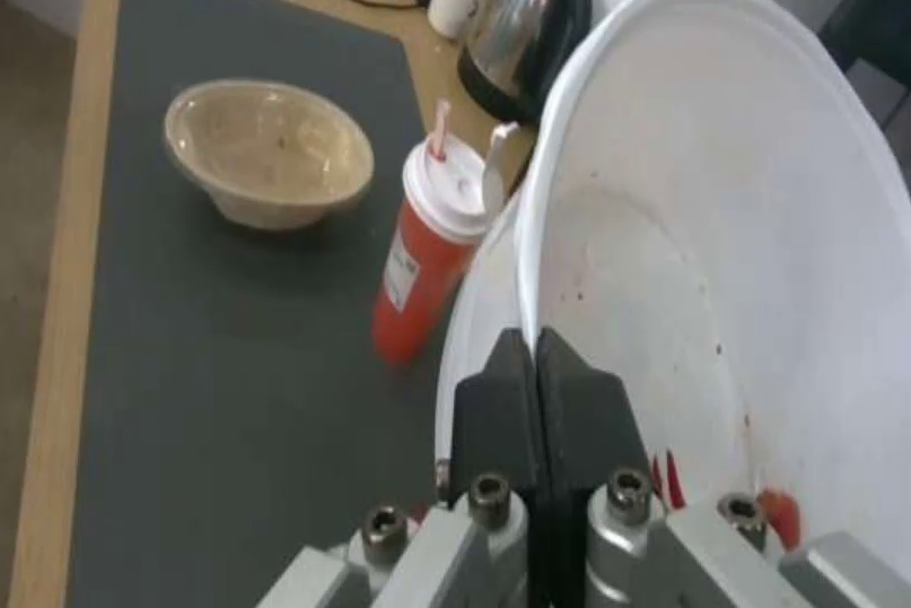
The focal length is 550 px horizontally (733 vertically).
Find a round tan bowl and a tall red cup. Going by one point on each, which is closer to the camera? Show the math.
Round tan bowl: pixel (279, 158), depth ≈ 64.2 cm
Tall red cup: pixel (440, 217), depth ≈ 46.9 cm
Compare the depths: 46.9 < 64.2
Closer: tall red cup
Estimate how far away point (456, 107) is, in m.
0.896
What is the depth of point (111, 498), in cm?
42.8
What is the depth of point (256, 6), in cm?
78.0
